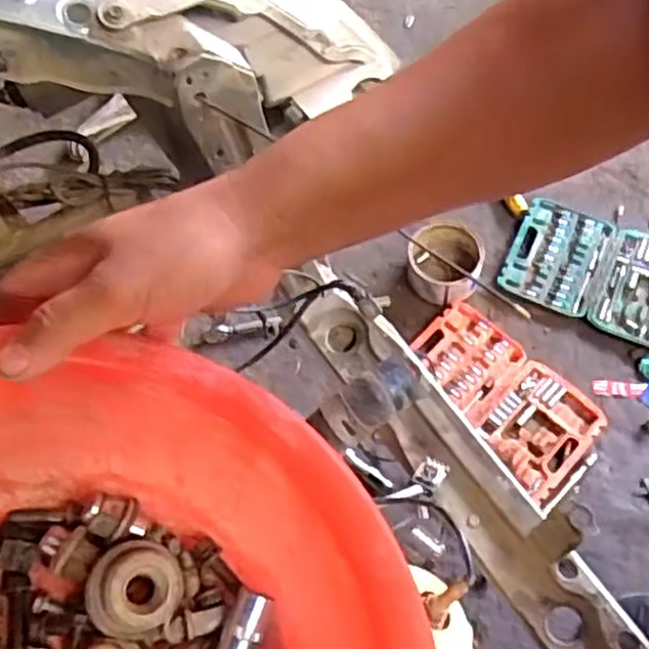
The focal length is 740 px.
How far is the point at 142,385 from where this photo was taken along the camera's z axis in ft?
1.23

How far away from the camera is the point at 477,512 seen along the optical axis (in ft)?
2.99

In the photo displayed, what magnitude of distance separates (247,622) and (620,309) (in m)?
1.32

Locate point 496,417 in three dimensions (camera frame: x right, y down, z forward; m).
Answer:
(0.339, 0.182, 1.438)

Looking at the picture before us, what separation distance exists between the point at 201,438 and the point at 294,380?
111.4cm

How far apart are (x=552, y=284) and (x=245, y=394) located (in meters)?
1.31

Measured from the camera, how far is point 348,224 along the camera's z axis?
14.66 inches

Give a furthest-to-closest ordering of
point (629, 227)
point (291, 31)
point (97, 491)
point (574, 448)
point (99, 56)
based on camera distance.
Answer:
1. point (629, 227)
2. point (574, 448)
3. point (291, 31)
4. point (99, 56)
5. point (97, 491)

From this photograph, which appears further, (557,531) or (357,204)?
(557,531)

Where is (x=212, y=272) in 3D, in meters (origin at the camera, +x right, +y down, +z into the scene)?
(-0.052, -0.024, 0.350)

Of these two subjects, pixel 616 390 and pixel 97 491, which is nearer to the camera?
pixel 97 491

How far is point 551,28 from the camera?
1.150ft

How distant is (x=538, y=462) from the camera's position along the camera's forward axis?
140.8cm

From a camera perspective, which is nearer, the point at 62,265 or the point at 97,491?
the point at 62,265

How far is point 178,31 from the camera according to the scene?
587 millimetres

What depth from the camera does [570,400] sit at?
4.768 feet

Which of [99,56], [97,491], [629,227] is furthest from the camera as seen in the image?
[629,227]

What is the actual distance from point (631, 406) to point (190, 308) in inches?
51.71

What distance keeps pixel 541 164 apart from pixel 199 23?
0.35m

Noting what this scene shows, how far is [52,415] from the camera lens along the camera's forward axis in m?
0.40

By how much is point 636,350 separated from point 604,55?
1.27 metres

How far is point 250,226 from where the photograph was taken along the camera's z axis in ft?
1.15

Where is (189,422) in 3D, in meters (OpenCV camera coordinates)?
(-0.069, 0.050, 0.382)
